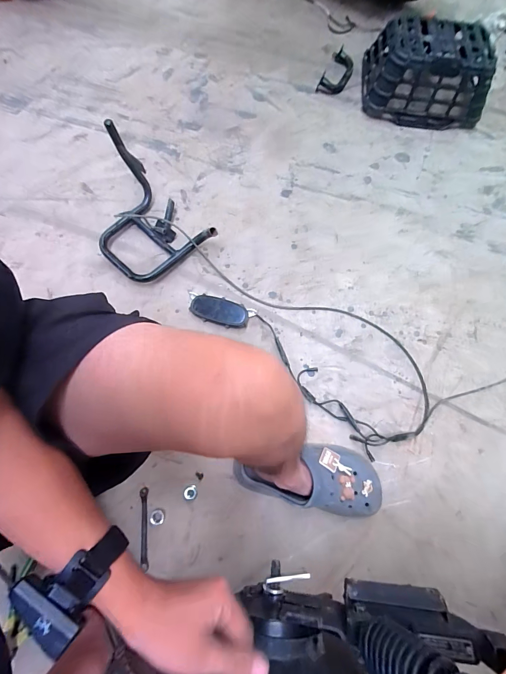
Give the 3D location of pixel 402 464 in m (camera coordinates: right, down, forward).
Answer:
(0.299, 0.255, 0.641)

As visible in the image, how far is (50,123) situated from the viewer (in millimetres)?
830

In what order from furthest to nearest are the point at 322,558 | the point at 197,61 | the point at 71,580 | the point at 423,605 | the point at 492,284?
the point at 197,61
the point at 492,284
the point at 322,558
the point at 423,605
the point at 71,580

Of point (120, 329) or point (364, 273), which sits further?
point (364, 273)

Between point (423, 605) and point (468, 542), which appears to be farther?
point (468, 542)

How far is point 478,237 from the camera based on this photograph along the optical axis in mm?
773

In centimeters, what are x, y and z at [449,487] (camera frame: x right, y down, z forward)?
(38.3, 29.4, 62.8)

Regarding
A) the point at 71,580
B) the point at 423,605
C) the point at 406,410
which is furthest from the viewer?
the point at 406,410

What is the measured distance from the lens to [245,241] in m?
0.77

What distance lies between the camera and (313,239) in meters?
0.77

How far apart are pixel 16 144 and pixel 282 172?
67.9 centimetres

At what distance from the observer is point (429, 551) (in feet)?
1.94

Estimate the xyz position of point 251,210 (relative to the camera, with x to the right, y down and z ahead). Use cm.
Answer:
(-0.3, -31.0, 78.4)

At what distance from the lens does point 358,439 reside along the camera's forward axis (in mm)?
636

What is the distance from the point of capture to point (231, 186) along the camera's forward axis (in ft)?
2.62

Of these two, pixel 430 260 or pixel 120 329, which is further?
pixel 430 260

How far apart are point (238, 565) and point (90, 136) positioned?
1.04 metres

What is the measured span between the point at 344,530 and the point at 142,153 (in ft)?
3.16

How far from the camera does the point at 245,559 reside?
58.9cm

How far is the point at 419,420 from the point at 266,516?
0.36 metres

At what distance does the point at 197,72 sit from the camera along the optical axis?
2.822ft

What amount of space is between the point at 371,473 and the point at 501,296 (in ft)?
1.69

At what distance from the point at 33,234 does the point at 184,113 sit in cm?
48.3
